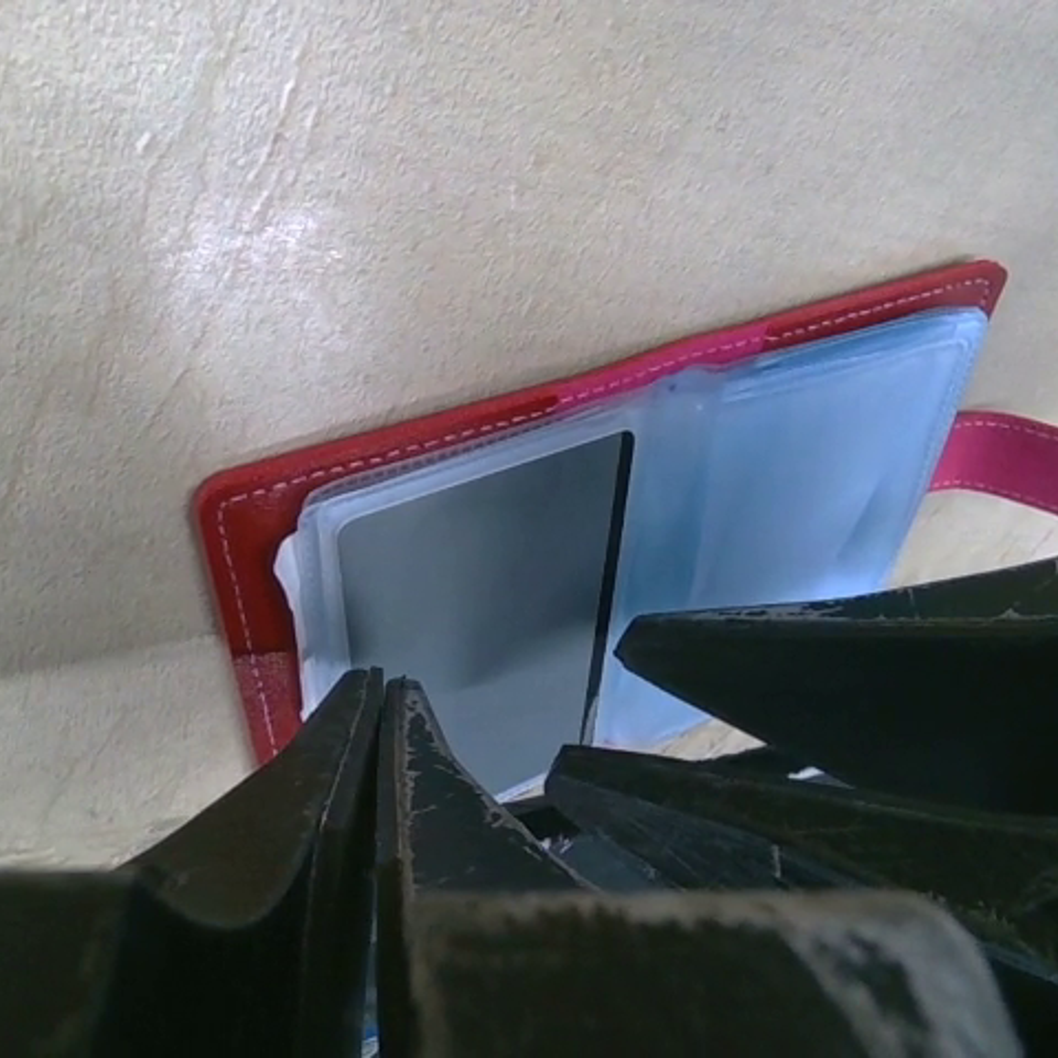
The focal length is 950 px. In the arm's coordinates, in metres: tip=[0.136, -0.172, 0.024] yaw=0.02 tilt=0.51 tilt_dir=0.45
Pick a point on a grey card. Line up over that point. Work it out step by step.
Grey card: pixel (479, 560)
Where the gripper would land: (350, 642)
Offset right in the picture ≈ 0.024 m
Offset up in the picture ≈ 0.009 m
Picture right, in the arm's axes = (cos(yaw), sin(yaw)) = (cos(0.02), sin(0.02)) = (1.000, 0.020)
Picture up, in the arm's axes = (-sin(yaw), cos(yaw)) = (-0.020, 1.000)
Move = offset right × picture right + offset up × picture up = 0.024 × (1.000, 0.020) + 0.009 × (-0.020, 1.000) = (0.024, 0.009) m
Target = tip + move = (0.136, -0.172) + (0.024, 0.009) = (0.160, -0.163) m
Length of the move = √(0.024² + 0.009²) = 0.026 m
Lined up to begin with (within 0.02 m)? 0.026 ≥ 0.02, so no
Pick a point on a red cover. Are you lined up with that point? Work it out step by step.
Red cover: pixel (1026, 461)
Where the gripper would land: (350, 642)
Offset right in the picture ≈ 0.162 m
Offset up in the picture ≈ -0.004 m
Picture right, in the arm's axes = (cos(yaw), sin(yaw)) = (cos(0.02), sin(0.02)) = (1.000, 0.020)
Picture up, in the arm's axes = (-sin(yaw), cos(yaw)) = (-0.020, 1.000)
Move = offset right × picture right + offset up × picture up = 0.162 × (1.000, 0.020) + (-0.004) × (-0.020, 1.000) = (0.162, -0.001) m
Target = tip + move = (0.136, -0.172) + (0.162, -0.001) = (0.298, -0.173) m
Length of the move = √(0.162² + (-0.001)²) = 0.162 m
Lined up (within 0.02 m)? 0.162 ≥ 0.02, so no
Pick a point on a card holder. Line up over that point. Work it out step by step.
Card holder: pixel (792, 428)
Where the gripper would land: (350, 642)
Offset right in the picture ≈ 0.087 m
Offset up in the picture ≈ 0.021 m
Picture right, in the arm's axes = (cos(yaw), sin(yaw)) = (cos(0.02), sin(0.02)) = (1.000, 0.020)
Picture up, in the arm's axes = (-sin(yaw), cos(yaw)) = (-0.020, 1.000)
Move = offset right × picture right + offset up × picture up = 0.087 × (1.000, 0.020) + 0.021 × (-0.020, 1.000) = (0.087, 0.023) m
Target = tip + move = (0.136, -0.172) + (0.087, 0.023) = (0.223, -0.149) m
Length of the move = √(0.087² + 0.023²) = 0.090 m
Lined up to begin with (within 0.02 m)? 0.090 ≥ 0.02, so no
